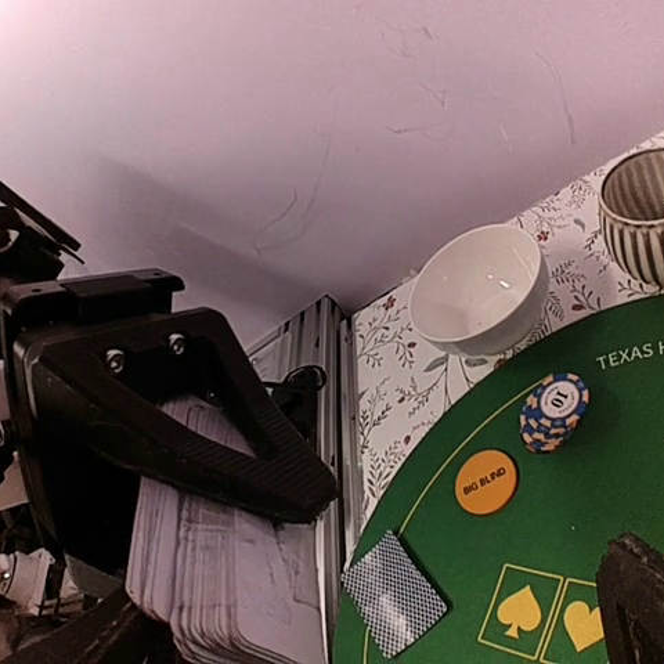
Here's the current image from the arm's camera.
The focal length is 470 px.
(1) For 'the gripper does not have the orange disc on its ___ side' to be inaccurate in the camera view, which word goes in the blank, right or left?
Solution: right
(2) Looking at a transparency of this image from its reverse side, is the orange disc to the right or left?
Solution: left
